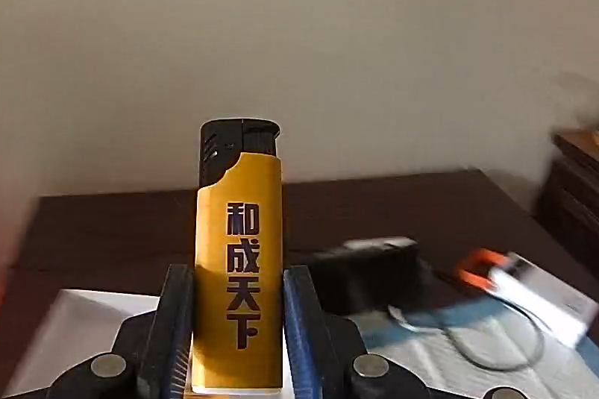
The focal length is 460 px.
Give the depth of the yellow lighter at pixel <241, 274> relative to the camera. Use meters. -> Approx. 0.117 meters
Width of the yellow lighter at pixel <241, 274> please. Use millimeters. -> Approx. 24 millimeters
